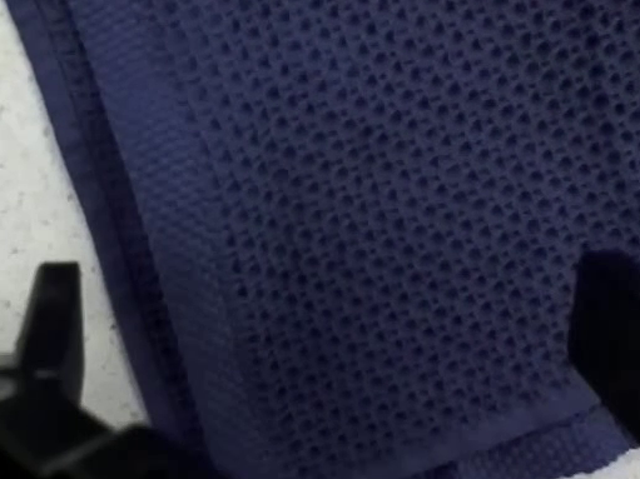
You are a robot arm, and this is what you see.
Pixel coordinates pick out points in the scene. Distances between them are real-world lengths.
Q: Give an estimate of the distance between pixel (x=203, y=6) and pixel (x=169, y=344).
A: 9.2 cm.
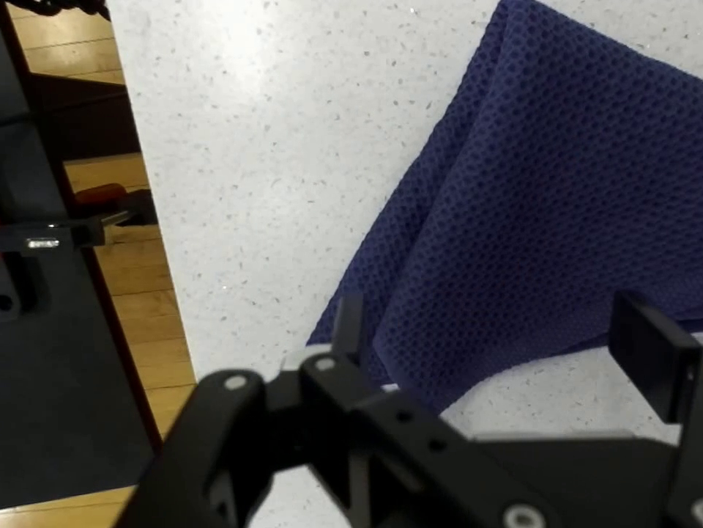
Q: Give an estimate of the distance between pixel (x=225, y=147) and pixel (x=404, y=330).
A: 12.7 cm.
